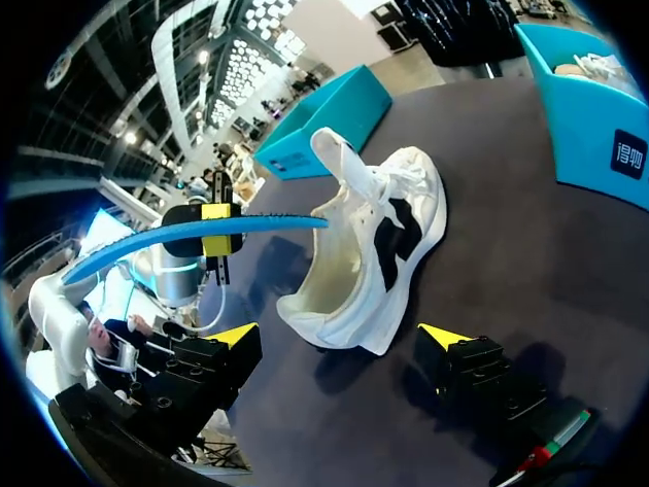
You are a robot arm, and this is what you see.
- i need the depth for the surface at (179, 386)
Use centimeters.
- 4.2cm
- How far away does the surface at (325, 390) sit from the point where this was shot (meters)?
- 0.241m
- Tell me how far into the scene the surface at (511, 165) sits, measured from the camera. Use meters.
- 0.194m
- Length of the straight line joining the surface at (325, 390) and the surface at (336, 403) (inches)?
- 1.0in
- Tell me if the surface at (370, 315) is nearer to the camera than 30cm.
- Yes
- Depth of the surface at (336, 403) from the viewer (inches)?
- 8.7in
